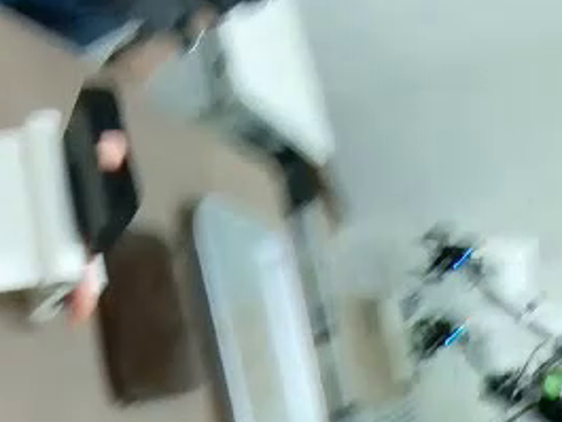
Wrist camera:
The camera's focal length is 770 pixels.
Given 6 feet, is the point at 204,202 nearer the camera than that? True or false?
True.
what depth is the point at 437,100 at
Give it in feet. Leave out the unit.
13.3
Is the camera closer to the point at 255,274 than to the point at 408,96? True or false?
True.
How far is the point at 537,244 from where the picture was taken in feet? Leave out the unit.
12.3
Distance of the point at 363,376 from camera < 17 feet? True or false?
True.
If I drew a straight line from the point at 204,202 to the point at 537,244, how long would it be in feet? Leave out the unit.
10.5
